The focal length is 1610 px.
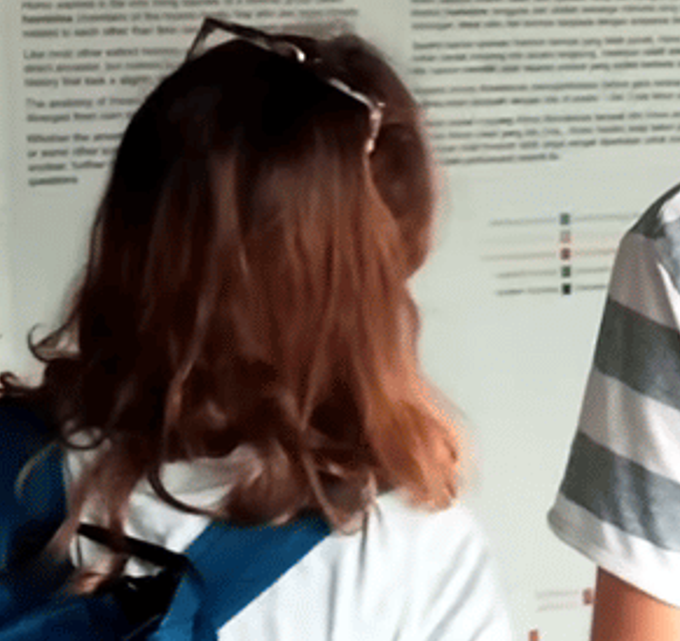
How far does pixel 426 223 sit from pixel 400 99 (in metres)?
0.10

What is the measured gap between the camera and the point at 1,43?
6.72 ft

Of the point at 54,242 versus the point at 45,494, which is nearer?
the point at 45,494

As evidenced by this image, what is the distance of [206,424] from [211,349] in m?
0.05

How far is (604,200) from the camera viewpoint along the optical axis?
240 cm

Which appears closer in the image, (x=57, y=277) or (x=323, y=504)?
(x=323, y=504)

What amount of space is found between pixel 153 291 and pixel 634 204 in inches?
54.7

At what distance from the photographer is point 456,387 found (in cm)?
236

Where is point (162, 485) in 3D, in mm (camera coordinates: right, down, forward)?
(-123, 114, 1122)

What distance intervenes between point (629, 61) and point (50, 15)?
2.84ft

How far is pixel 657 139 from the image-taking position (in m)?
2.42

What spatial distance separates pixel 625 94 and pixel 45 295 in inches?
35.7

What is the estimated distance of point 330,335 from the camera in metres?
1.16

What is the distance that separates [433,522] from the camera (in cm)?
114

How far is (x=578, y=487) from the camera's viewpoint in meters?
1.09

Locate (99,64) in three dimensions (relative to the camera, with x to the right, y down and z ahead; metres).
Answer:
(-0.32, -0.34, 2.11)

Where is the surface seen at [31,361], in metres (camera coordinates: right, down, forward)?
(-0.41, 0.05, 2.12)

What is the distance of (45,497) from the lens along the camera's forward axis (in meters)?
1.13

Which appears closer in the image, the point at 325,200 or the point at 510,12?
the point at 325,200

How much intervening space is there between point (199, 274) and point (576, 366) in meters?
1.36

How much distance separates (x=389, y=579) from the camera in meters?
1.12
